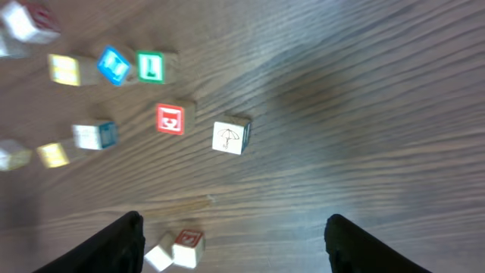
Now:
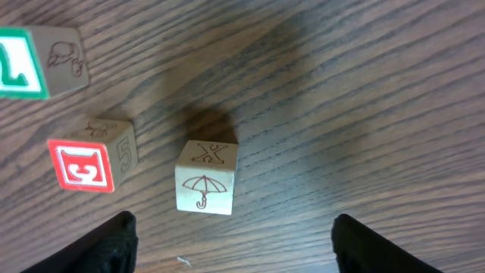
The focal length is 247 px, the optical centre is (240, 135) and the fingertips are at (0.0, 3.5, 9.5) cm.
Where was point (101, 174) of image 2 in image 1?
[178, 124]
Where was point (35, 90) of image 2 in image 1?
[159, 79]
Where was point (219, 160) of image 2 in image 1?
[237, 123]
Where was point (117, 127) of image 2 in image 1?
[188, 103]
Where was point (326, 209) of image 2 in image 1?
[301, 168]
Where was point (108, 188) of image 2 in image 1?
[180, 132]
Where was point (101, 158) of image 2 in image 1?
[180, 115]
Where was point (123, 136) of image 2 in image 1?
[190, 108]
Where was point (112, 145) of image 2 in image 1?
[185, 110]
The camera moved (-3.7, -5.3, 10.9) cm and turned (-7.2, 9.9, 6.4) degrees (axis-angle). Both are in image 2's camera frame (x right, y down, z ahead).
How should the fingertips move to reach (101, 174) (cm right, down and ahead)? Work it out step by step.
In image 1: (178, 124)
Lens distortion: small
With the camera's turn undone = (178, 124) rotated by (7.2, -9.9, -6.4) degrees = (126, 101)
Shift in y = 101 - 174 = -73 px
Pixels from centre = 101 - 135 = -34 px
Depth = (focal length × move down - pixels from centre × move ahead) / shift = (247 × (-5.3) - (-34) × 10.9) / (-73) = (-1309.1 - (-370.6)) / (-73) = -938.5 / (-73) = 12.9 cm
Right of the camera = (x - centre x) × depth / focal length = (101 - 240) × 12.9 / 247 = -7.3 cm
Down from the camera = (y - centre y) × depth / focal length = (174 - 135) × 12.9 / 247 = 2.0 cm
Offset = (right, down, depth) - fingertips = (-7.3, 2.0, 12.9) - (0.0, 3.5, 9.5) = (-7.3, -1.5, 3.4) cm
Is that point where the fingertips would close? no
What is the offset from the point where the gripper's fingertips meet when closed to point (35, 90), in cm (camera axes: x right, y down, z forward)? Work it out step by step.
In image 1: (159, 79)
Lens distortion: small
With the camera's turn undone = (159, 79) rotated by (7.2, -9.9, -6.4) degrees = (96, 52)
Shift in x = 96 - 35 = 61 px
Pixels from centre = 96 - 240 = -144 px
Depth = (focal length × move right - pixels from centre × move ahead) / shift = (247 × (-3.7) - (-144) × 10.9) / 61 = (-913.9 - (-1569.6)) / 61 = 655.7 / 61 = 10.7 cm
Right of the camera = (x - centre x) × depth / focal length = (35 - 240) × 10.7 / 247 = -8.9 cm
Down from the camera = (y - centre y) × depth / focal length = (90 - 135) × 10.7 / 247 = -1.9 cm
Offset = (right, down, depth) - fingertips = (-8.9, -1.9, 10.7) - (0.0, 3.5, 9.5) = (-8.9, -5.4, 1.2) cm
Is that point where the fingertips would close? no
